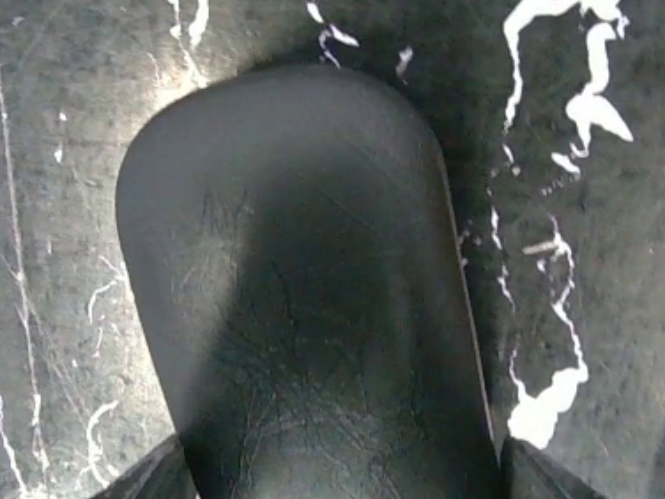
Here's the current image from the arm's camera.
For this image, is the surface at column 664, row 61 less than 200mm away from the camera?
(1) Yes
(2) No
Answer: 1
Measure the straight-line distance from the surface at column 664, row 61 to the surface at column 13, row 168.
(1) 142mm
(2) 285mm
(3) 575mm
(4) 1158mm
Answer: 1
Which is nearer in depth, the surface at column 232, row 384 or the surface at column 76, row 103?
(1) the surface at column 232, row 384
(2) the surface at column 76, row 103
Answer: 1
